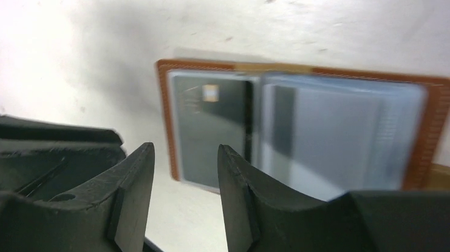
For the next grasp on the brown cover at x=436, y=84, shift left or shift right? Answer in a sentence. From the hand's current position, the brown cover at x=436, y=84 is to the right.
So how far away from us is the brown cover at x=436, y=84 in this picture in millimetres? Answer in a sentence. The camera sees the brown cover at x=436, y=84 at a depth of 112 millimetres.
